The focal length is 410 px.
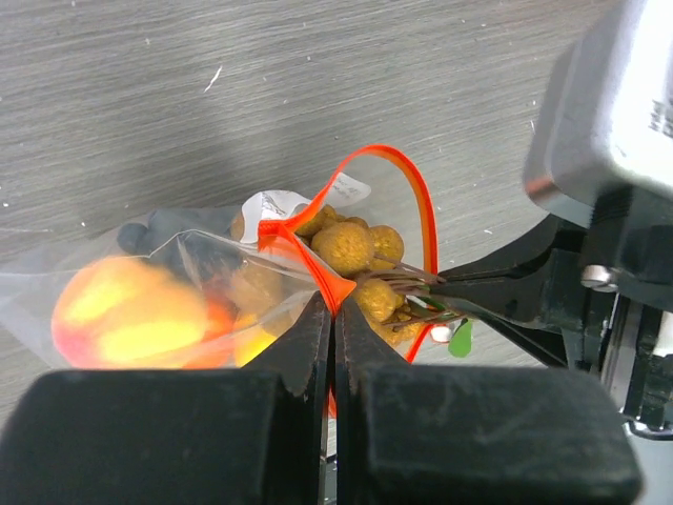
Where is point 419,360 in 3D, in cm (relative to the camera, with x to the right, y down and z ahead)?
(8.5, 11.0, 42.8)

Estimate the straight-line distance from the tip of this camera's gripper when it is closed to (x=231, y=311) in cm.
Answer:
10.8

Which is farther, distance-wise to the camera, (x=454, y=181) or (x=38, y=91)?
(x=454, y=181)

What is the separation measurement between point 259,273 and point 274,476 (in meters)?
0.20

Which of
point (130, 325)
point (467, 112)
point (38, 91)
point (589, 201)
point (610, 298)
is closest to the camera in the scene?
point (589, 201)

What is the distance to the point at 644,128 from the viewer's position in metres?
0.07

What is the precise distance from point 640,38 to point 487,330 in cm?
40.6

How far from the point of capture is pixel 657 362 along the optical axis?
0.11 m

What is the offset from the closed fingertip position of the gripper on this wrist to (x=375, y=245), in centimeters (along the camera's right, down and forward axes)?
(2.4, -2.2, 7.9)

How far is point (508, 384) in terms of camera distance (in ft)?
0.11

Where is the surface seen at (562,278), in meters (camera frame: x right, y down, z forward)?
(0.066, 0.007, 0.119)

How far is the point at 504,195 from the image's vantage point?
1.385ft

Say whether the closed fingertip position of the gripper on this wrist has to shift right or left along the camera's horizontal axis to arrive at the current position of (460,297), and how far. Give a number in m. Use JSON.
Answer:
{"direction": "right", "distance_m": 0.061}

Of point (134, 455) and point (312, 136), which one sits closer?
point (134, 455)

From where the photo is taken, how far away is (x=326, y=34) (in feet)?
1.17

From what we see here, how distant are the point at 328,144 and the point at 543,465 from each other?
1.187 feet

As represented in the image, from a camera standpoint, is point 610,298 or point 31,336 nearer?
point 610,298

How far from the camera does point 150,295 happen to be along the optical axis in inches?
9.37

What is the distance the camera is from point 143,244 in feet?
1.07

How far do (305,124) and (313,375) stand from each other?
31.9 cm

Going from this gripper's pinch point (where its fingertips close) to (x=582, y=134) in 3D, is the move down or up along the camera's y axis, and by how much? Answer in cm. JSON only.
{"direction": "up", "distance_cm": 3.8}

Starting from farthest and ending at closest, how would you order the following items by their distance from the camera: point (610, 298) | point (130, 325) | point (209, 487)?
point (130, 325) → point (610, 298) → point (209, 487)

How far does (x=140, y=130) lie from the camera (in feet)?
1.10

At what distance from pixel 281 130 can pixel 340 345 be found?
0.30 m

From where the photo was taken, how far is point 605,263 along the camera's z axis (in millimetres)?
69

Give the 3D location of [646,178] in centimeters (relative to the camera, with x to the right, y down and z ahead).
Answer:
(4.8, -1.2, 6.4)

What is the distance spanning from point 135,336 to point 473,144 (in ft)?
1.12
